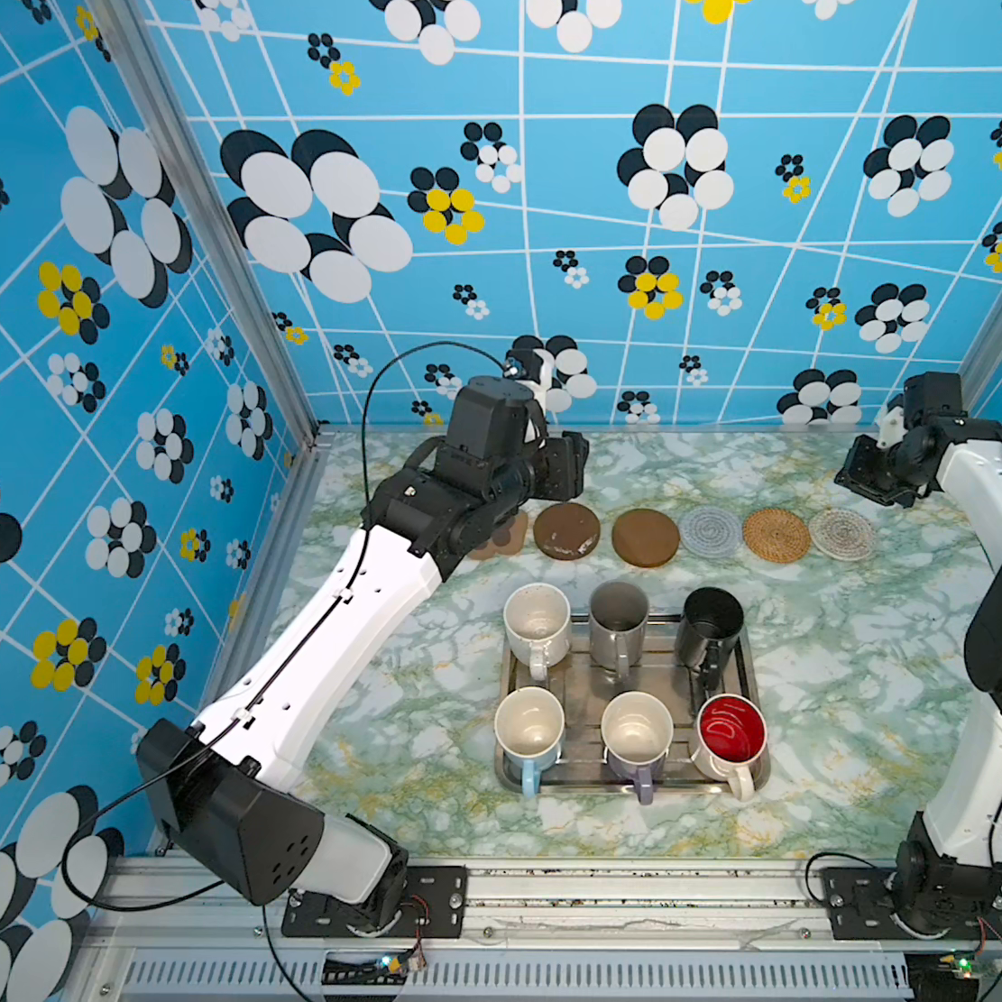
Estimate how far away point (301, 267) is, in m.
1.02
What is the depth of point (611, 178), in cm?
91.8
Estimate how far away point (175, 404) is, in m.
0.88
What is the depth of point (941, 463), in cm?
70.0
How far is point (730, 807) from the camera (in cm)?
82.0
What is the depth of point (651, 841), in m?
0.80
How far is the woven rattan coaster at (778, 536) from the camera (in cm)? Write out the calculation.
True span ≈ 10.6 cm
Opposite edges: (744, 536), (811, 536)
Span in pixels = 811 − 744 = 67 px
Focal length ≈ 660 px
Distance = focal length × true span ÷ span in pixels = 660 × 10.6 ÷ 67 = 104.4 cm
